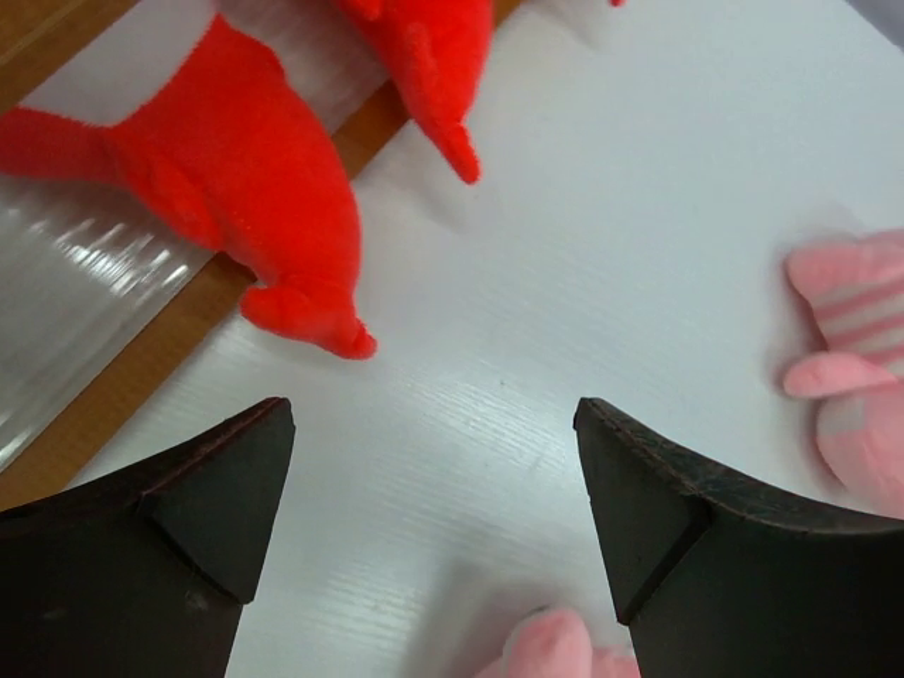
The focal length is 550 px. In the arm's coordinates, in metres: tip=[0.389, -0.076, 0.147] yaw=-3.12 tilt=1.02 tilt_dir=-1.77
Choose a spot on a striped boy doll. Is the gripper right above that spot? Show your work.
Striped boy doll: pixel (849, 281)
Where the gripper would land: (356, 403)
Offset right in the picture ≈ 0.283 m
Offset up in the picture ≈ 0.070 m
Picture right, in the arm's axes = (cos(yaw), sin(yaw)) = (cos(-3.12), sin(-3.12)) = (-1.000, -0.022)
Picture up, in the arm's axes = (-sin(yaw), cos(yaw)) = (0.022, -1.000)
Move = offset right × picture right + offset up × picture up = 0.283 × (-1.000, -0.022) + 0.070 × (0.022, -1.000) = (-0.281, -0.076) m
New position = tip + move = (0.389, -0.076) + (-0.281, -0.076) = (0.108, -0.152) m
Length of the move = √((-0.281)² + (-0.076)²) = 0.291 m
Lined up (within 0.02 m)? 0.291 ≥ 0.02, so no
